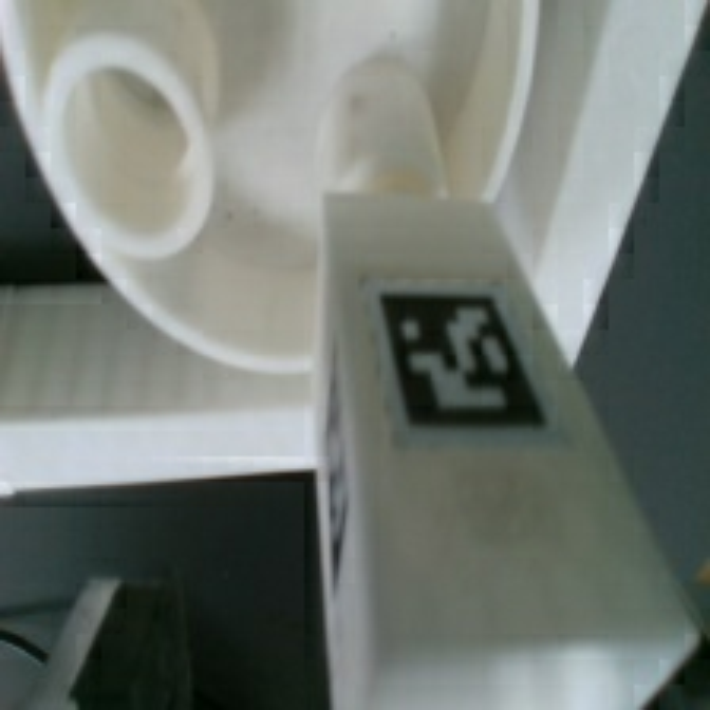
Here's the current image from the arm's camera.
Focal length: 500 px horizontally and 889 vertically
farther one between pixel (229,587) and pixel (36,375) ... Pixel (229,587)
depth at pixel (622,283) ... 7.2 inches
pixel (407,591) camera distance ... 2.0 inches
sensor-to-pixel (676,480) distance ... 9.8 inches
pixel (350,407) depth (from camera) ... 2.6 inches
